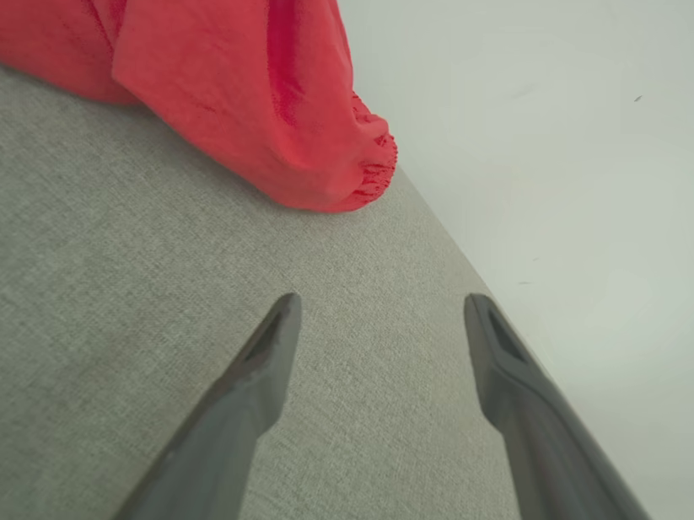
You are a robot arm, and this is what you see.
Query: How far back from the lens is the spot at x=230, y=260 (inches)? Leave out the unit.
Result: 7.0
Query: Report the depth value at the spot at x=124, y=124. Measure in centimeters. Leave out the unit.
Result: 16.8
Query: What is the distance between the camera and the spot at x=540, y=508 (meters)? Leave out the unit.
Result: 0.060
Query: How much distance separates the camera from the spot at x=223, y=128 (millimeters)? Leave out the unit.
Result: 150
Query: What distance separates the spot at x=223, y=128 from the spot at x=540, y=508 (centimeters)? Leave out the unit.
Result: 14.4
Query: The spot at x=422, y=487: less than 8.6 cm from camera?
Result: No.
